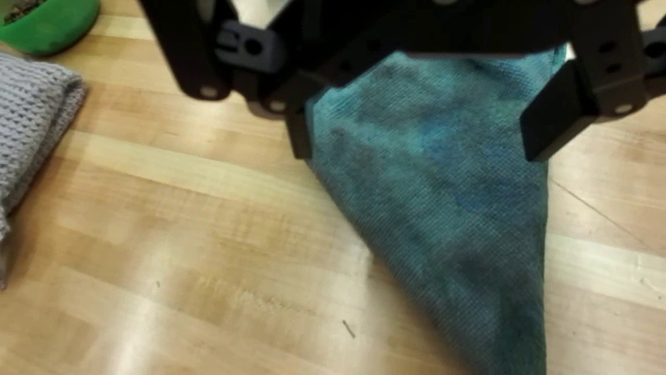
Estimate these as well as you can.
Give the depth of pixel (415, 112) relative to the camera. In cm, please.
Approximately 19.6 cm.

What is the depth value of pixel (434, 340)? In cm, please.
Approximately 18.2 cm.

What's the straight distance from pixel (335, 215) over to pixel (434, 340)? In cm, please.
Approximately 8.0 cm.

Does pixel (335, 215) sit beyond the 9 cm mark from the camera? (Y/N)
Y.

